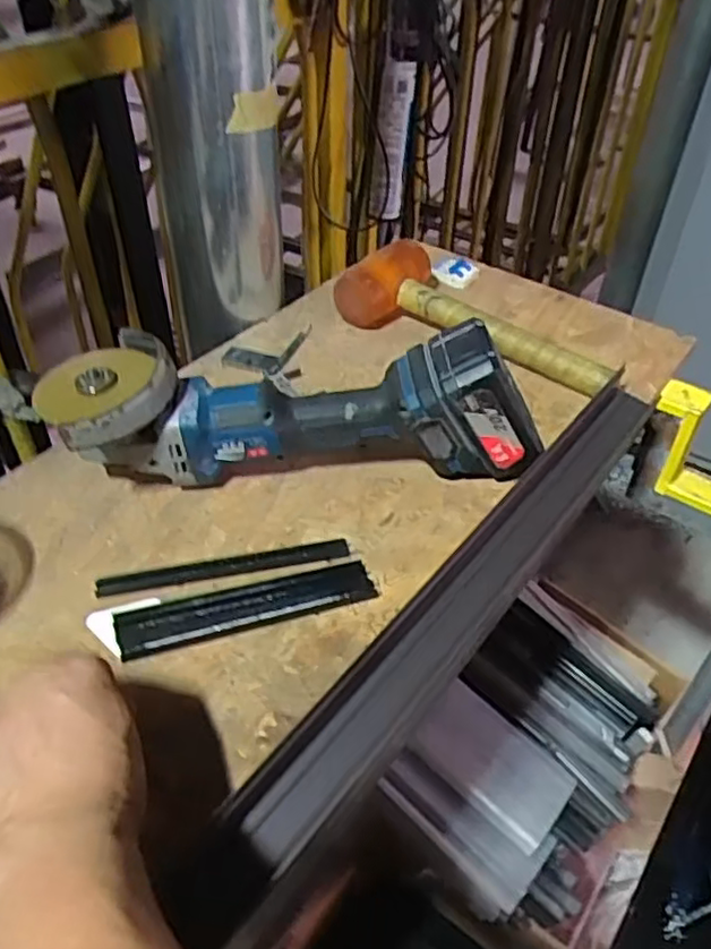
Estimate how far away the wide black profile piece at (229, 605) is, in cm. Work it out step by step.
Opposite edges: (116, 640), (368, 575)
Physical span ~ 17.7 cm
Span in pixels = sqrt((368 - 116)**2 + (640 - 575)**2) = 260 px
Focal length ~ 730 px
Depth = focal length * physical span / span in pixels = 730 * 17.7 / 260 = 49.7 cm
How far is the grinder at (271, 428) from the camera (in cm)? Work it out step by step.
Opposite edges: (35, 409), (523, 396)
Physical span ~ 38.0 cm
Span in pixels = sqrt((523 - 35)**2 + (409 - 396)**2) = 488 px
Depth = focal length * physical span / span in pixels = 730 * 38.0 / 488 = 56.8 cm
